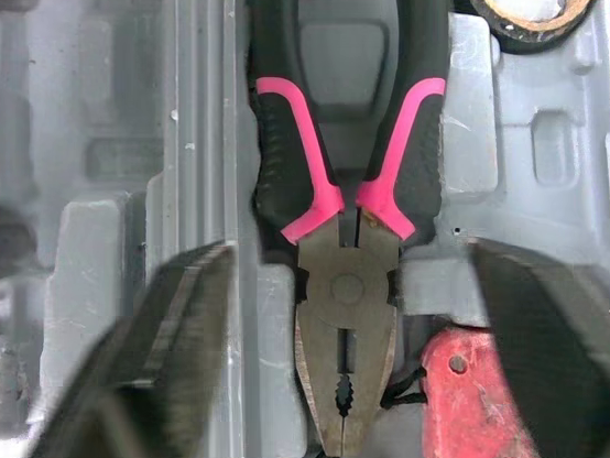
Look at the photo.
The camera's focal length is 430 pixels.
> Please tell me the depth of the point at x=365, y=4 as seen from the camera. I need it in cm. Leave out the unit.
13.3
> What distance separates the point at x=352, y=257 from the camera (cm)? Leave out the unit.
11.4
> Depth of the point at x=369, y=99 from the viewer (cm)? Leave out the unit.
13.1
> What's the depth to the point at x=407, y=331 (cm)? Leave out the unit.
12.4
> What is the direct line distance between the point at x=365, y=4 and the point at x=352, y=257 (cm)? Leave out the unit.
8.0
> Find out if the point at x=605, y=279 is farther than 20 centimetres from the camera
no
